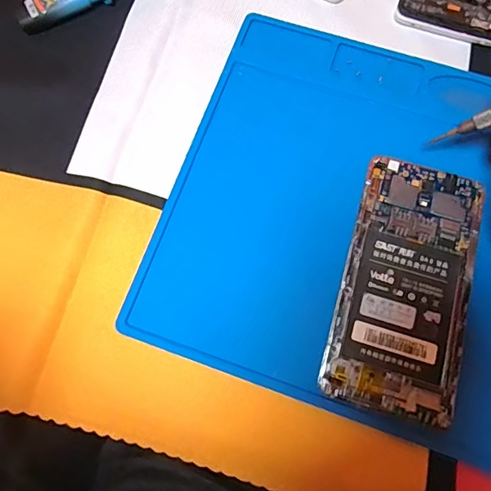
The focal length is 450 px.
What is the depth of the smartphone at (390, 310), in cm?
25.7
